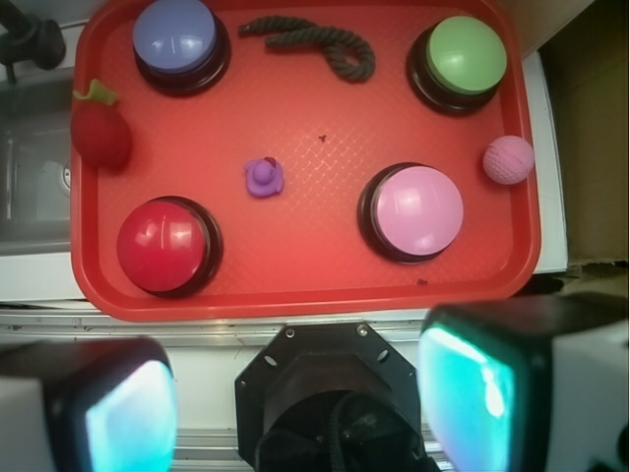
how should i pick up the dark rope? pinch it across the strand
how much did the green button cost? can't tell from a photo
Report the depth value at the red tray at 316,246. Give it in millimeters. About 290 mm from the camera.
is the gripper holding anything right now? No, the gripper is open and nothing is between its fingers.
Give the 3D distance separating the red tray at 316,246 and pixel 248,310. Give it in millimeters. Best guess: 81 mm.
